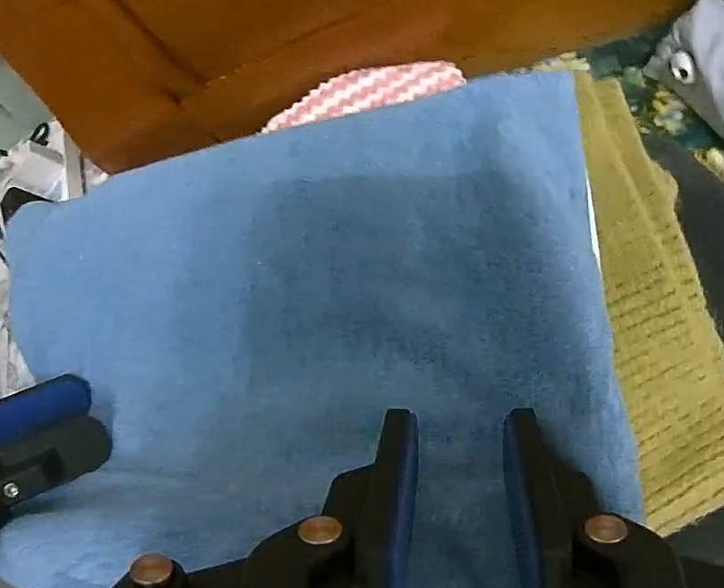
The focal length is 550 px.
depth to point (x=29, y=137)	66 cm
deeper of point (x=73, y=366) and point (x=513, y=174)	Point (x=73, y=366)
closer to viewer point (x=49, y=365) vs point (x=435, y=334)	Point (x=435, y=334)
